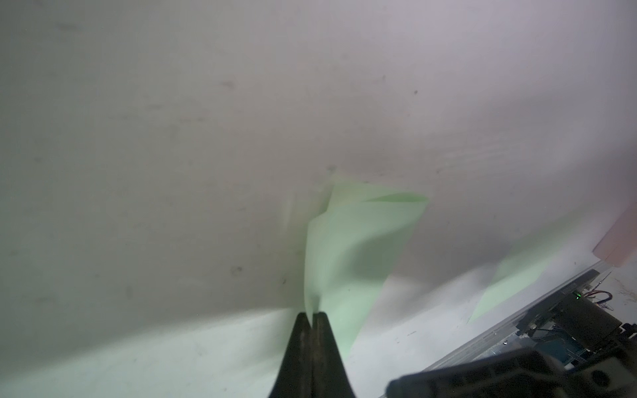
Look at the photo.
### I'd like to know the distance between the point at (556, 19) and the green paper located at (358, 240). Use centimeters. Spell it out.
ten centimetres

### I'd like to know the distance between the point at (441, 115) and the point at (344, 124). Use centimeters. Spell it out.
four centimetres

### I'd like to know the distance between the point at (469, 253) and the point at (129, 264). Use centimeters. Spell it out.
eighteen centimetres

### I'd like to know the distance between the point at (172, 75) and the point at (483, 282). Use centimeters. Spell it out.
twenty-four centimetres

